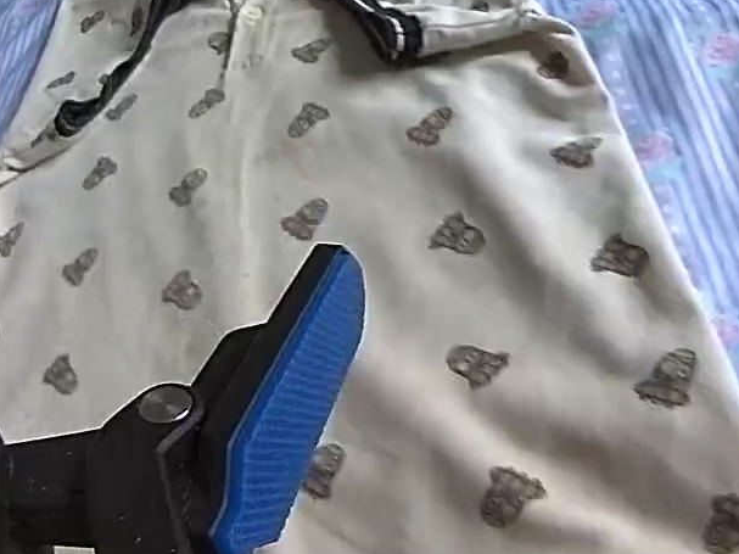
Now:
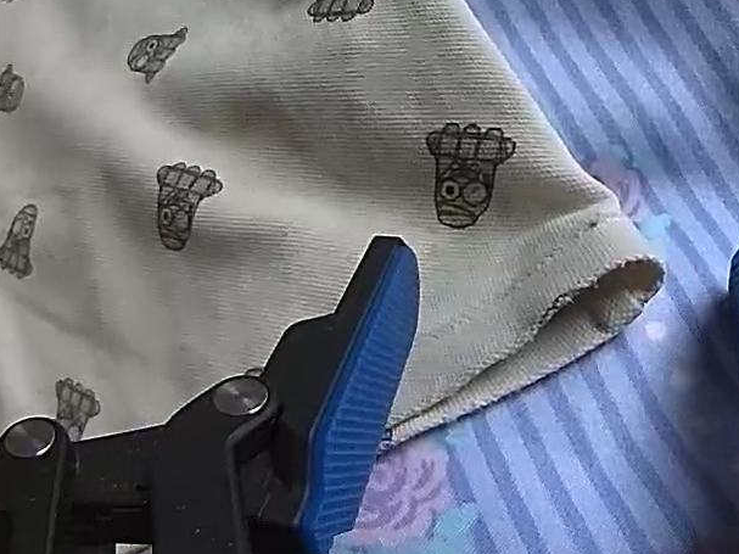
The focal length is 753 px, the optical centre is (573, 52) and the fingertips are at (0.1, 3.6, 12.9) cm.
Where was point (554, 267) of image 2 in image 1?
out of view
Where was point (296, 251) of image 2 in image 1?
[604, 550]
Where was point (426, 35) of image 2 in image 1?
[727, 435]
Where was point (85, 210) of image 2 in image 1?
[407, 475]
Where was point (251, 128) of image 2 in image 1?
[573, 457]
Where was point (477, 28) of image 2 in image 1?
out of view
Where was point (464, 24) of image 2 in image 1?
out of view
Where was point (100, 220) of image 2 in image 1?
[423, 488]
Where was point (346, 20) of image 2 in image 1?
[667, 406]
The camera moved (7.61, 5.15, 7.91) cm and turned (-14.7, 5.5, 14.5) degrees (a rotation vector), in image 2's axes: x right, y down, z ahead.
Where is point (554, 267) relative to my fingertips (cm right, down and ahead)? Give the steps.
Same point in image 1: out of view, so can't triangulate
Depth ≈ 12.2 cm
Right of the camera = (x - centre x) * depth / focal length = (554 - 573) * 12.2 / 753 = -0.3 cm
Down from the camera = (y - centre y) * depth / focal length = (267 - 52) * 12.2 / 753 = 3.5 cm
From the fingertips = (right, down, depth) - fingertips = (-0.3, 3.5, 12.2) - (0.1, 3.6, 12.9) = (-0.4, -0.1, -0.7) cm
If I closed now, would that point be between the fingertips? yes
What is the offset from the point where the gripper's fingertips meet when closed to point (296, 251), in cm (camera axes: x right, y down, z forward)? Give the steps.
Same point in image 1: (604, 550)
Lens distortion: too large to triangulate
Depth ≈ 14.0 cm
Right of the camera ≈ -5.6 cm
Down from the camera ≈ 4.0 cm
From the fingertips = (right, down, depth) - fingertips = (-5.6, 4.0, 14.0) - (0.1, 3.6, 12.9) = (-5.7, 0.4, 1.1) cm
If I closed now, would that point be between the fingertips? no
